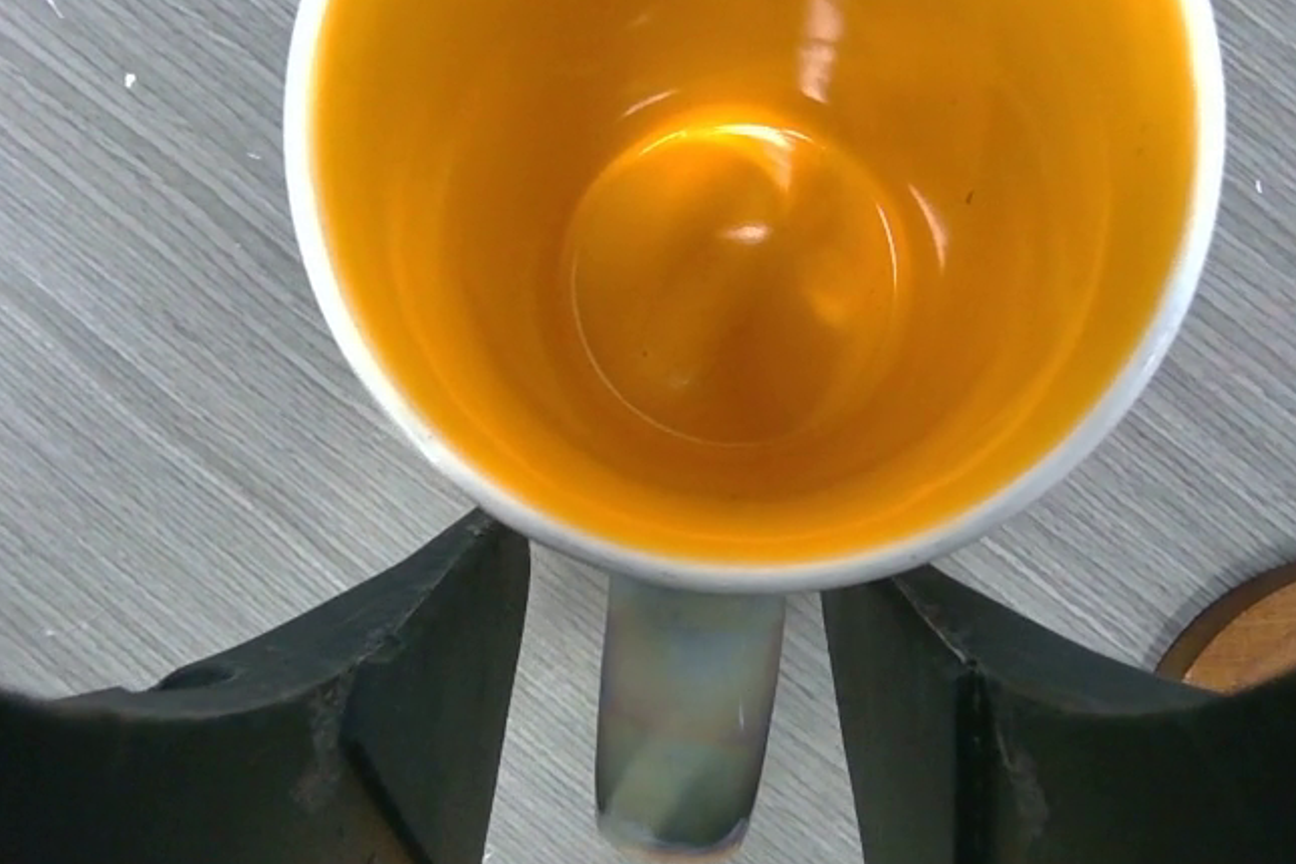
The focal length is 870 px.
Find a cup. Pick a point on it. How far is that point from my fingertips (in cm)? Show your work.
Where the fingertips would meet: at (671, 524), depth ≈ 14.9 cm
Cup: at (754, 191), depth ≈ 17.6 cm
Ahead = object depth − fingertip depth = 17.6 − 14.9 = 2.7 cm
Right of the fingertips ≈ 1.6 cm
Down from the fingertips ≈ -6.4 cm
Distance = √(ahead² + right² + down²) = √(2.7² + 1.6² + (-6.4)²) = 7.1 cm
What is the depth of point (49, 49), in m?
0.21
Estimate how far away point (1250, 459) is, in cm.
20.3
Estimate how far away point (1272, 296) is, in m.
0.20
